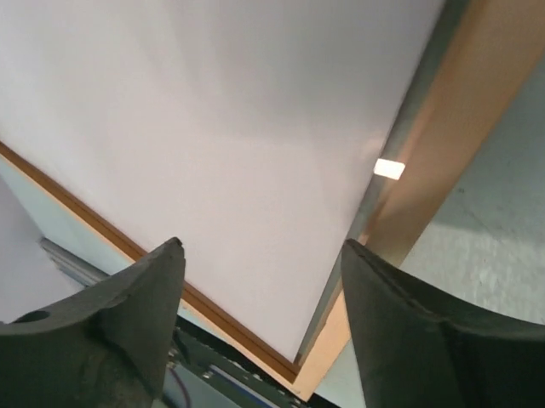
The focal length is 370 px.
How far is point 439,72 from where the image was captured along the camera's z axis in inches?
4.02

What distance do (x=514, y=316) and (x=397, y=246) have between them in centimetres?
5.3

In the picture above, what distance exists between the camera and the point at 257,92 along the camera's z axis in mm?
152

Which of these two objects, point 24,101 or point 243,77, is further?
point 24,101

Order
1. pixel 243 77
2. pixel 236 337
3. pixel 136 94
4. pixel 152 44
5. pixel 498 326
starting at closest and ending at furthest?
1. pixel 498 326
2. pixel 243 77
3. pixel 152 44
4. pixel 136 94
5. pixel 236 337

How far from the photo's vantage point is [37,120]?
1.051 feet

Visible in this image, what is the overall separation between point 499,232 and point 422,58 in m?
0.065

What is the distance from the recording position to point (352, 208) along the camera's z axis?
158mm

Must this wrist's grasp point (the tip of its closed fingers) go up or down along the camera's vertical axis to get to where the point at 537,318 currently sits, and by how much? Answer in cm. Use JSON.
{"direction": "down", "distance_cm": 2.6}

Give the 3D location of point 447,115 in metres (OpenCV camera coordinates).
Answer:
(0.049, -0.025, 0.103)

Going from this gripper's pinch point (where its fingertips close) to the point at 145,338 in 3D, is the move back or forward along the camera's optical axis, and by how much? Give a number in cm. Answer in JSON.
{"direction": "back", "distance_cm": 5.2}

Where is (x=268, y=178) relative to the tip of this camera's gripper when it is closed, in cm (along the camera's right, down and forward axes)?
(0.2, -3.0, 3.1)

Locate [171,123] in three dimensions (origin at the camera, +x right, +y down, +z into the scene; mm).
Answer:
(-56, -45, 202)

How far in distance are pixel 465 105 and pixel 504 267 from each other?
0.067 m

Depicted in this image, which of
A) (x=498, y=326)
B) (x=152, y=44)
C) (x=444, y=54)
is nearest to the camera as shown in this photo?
(x=498, y=326)

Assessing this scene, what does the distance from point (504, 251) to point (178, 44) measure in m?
0.155

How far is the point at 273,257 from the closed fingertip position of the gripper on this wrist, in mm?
72

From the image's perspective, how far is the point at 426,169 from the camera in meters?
0.116

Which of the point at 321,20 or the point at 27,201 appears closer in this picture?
the point at 321,20

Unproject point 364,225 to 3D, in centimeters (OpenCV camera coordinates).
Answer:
(3.9, 0.9, 15.6)

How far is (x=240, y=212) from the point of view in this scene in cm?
21.2

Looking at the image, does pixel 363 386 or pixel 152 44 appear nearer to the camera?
pixel 363 386

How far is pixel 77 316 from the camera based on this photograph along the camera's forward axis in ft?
0.235

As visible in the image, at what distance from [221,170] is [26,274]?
670 millimetres

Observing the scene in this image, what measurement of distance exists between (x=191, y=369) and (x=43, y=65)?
0.420m

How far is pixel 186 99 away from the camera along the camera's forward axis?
183mm

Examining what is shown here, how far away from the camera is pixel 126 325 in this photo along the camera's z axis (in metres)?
0.084
